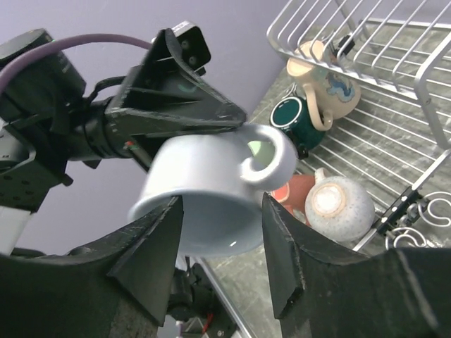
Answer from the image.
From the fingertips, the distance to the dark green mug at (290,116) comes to 16.2 inches.
